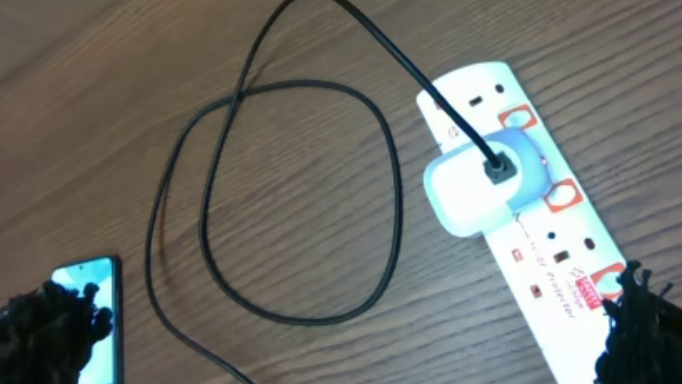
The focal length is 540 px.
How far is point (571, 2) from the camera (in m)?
0.377
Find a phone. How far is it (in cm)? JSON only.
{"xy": [97, 269], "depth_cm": 46.3}
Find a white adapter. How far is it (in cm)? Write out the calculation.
Position in the image: (531, 211)
Endpoints: (492, 251), (586, 194)
Apparent span = √((586 - 492)² + (251 - 194)²) = 110 px
True span ≈ 6.6 cm
Depth = focal length · true span / apparent span = 540 · 6.6 / 110 = 32.4 cm
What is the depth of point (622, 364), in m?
0.091
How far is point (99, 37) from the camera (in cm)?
55.5
